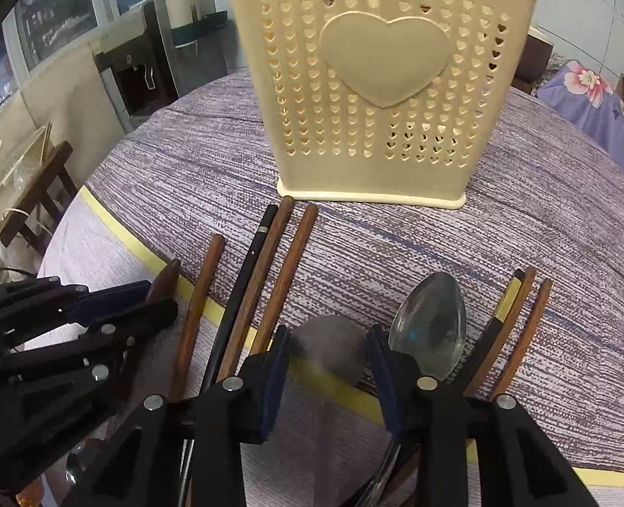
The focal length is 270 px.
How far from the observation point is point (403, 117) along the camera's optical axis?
0.392 feet

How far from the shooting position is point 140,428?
0.174 ft

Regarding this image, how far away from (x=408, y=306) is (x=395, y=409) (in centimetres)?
5.7

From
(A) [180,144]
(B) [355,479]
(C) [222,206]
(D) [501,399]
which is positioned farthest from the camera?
(A) [180,144]

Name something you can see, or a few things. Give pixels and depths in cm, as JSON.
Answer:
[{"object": "dull metal spoon bowl", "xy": [328, 345], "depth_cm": 12.5}, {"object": "shiny metal spoon", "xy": [430, 323], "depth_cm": 10.9}]

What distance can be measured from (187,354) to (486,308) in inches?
6.42

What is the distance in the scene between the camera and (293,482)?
0.088 meters

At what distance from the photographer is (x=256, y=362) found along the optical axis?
9.2 centimetres

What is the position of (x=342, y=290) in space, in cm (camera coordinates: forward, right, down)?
(14.1, 1.6, 1.9)

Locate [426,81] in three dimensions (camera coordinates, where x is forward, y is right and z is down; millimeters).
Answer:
(98, 51, -80)

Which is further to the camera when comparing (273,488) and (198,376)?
(198,376)

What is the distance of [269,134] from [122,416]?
18.7 cm

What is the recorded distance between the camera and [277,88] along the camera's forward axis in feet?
0.383

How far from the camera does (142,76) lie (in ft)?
2.057

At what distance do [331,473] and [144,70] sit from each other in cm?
102.7

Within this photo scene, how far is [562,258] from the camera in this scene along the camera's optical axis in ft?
0.433

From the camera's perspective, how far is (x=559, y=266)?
12.9 cm

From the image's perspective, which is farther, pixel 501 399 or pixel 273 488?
pixel 273 488
